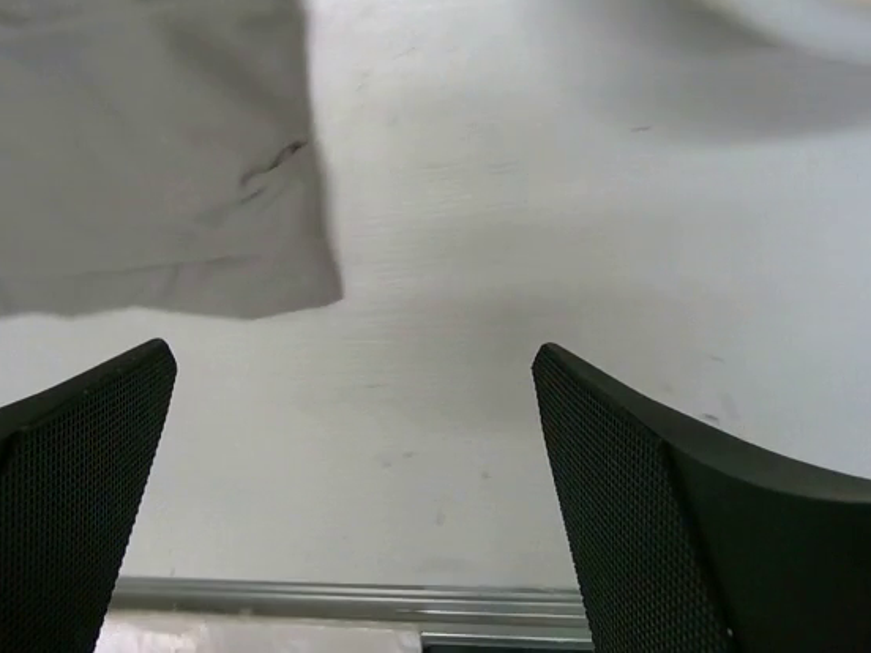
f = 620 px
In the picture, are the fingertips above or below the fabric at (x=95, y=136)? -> below
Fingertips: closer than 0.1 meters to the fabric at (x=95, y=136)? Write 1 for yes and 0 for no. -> 0
